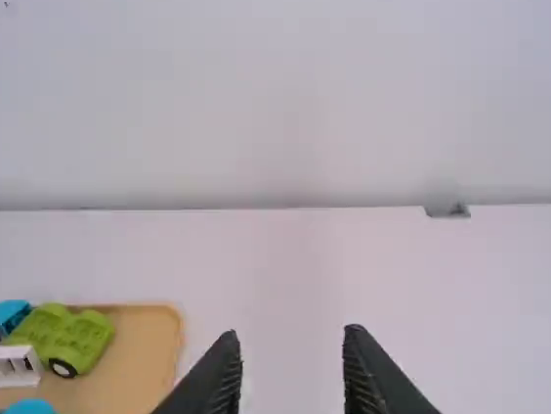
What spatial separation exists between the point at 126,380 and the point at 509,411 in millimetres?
362

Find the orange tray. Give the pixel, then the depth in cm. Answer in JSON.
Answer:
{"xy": [148, 363], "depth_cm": 38.4}

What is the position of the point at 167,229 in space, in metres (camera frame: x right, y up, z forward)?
(-0.154, -0.032, 0.552)

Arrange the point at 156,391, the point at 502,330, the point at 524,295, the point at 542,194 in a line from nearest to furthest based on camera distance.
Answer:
the point at 156,391
the point at 502,330
the point at 524,295
the point at 542,194

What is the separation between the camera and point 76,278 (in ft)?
1.583

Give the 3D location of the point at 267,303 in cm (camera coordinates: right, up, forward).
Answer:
(-0.9, -11.2, 44.4)

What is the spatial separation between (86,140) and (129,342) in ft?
0.966

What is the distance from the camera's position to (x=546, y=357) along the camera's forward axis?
377 mm

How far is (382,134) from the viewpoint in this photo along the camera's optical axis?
53.5cm

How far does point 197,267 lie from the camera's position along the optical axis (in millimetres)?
492

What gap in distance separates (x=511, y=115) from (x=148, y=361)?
0.552 metres

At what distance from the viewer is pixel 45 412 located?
0.322 m

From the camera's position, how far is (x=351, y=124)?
0.527m

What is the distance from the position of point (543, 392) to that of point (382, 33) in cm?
41.9

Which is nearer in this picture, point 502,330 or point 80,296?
point 502,330

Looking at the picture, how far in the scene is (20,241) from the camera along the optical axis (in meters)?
0.541

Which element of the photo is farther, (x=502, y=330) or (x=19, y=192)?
(x=19, y=192)

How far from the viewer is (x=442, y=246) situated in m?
0.511
